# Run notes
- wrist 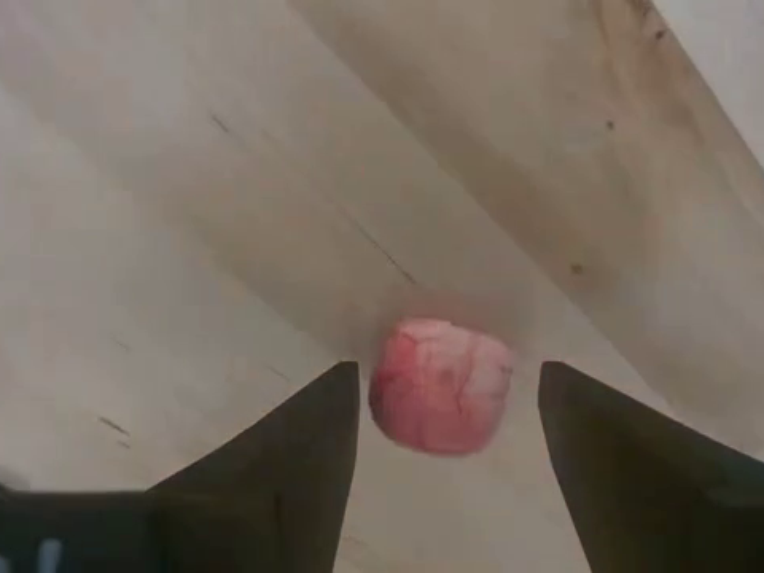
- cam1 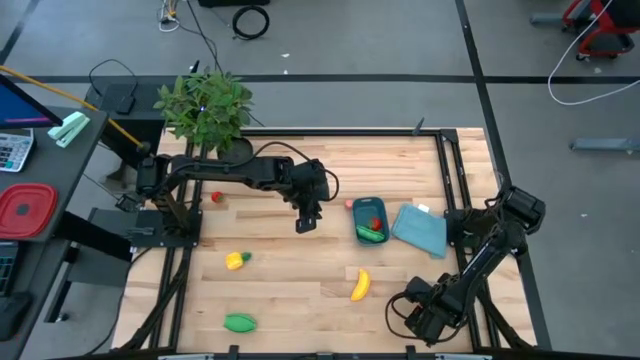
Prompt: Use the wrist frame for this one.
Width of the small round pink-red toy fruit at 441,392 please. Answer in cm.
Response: 2.7 centimetres

